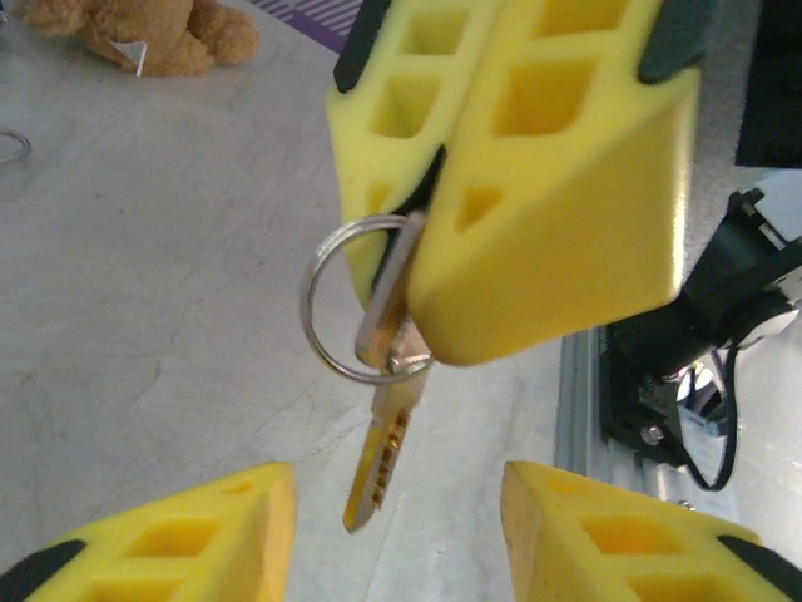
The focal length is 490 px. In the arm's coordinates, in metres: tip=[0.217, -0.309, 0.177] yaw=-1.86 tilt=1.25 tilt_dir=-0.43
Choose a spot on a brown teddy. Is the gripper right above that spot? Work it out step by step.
Brown teddy: pixel (188, 34)
Spot straight below the gripper: (398, 489)
Error right in the image ≈ -0.140 m
Error up in the image ≈ 0.403 m
Image right, in the arm's axes = (cos(yaw), sin(yaw)) = (cos(-1.86), sin(-1.86)) = (-0.285, -0.958)
Image up, in the arm's axes = (-sin(yaw), cos(yaw)) = (0.958, -0.285)
Move = error right * image right + error up * image up = -0.140 * (-0.285, -0.958) + 0.403 * (0.958, -0.285) = (0.426, 0.019) m
New position = tip + move = (0.217, -0.309) + (0.426, 0.019) = (0.643, -0.290) m
Length of the move = sqrt(0.426^2 + 0.019^2) = 0.426 m
Lined up (within 0.02 m)? 0.426 >= 0.02, so no
